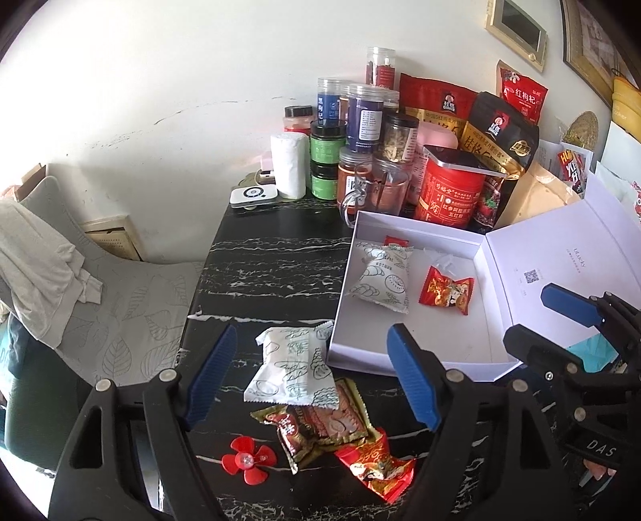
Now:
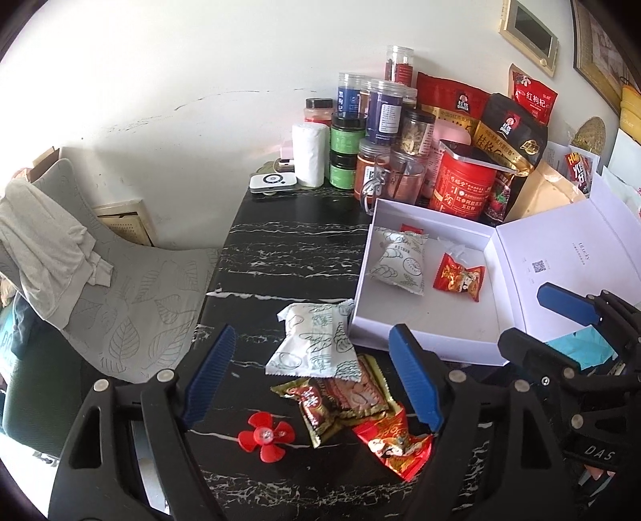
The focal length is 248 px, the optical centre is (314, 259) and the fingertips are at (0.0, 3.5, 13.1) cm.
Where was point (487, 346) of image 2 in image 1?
[475, 366]
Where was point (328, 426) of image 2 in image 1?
[306, 453]
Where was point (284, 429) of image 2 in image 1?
[265, 453]
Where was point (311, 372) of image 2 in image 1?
[289, 399]
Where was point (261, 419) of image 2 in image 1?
[243, 444]
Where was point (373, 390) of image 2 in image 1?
[352, 416]
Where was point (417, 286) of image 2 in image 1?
[400, 304]
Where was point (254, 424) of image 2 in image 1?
[236, 448]
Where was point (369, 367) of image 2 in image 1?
[349, 392]
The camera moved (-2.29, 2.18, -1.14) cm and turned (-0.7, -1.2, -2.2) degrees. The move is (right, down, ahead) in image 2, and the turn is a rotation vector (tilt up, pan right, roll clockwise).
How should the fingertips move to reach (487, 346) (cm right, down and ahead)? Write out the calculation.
In image 1: (475, 366)
Lens distortion: too large to triangulate
Depth by eye ≈ 21.9 cm
Right of the camera ≈ 19.8 cm
Down from the camera ≈ 9.9 cm
Offset = (right, down, depth) - fingertips = (19.8, 9.9, 21.9) - (0.0, 3.5, 13.1) = (19.8, 6.4, 8.8) cm
Is that point where the fingertips would close? no
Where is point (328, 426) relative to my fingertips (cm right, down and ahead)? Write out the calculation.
In image 1: (306, 453)
Lens distortion: too large to triangulate
Depth by eye ≈ 18.5 cm
Right of the camera ≈ 1.3 cm
Down from the camera ≈ 15.0 cm
Offset = (right, down, depth) - fingertips = (1.3, 15.0, 18.5) - (0.0, 3.5, 13.1) = (1.3, 11.5, 5.4) cm
Is that point where the fingertips would close? no
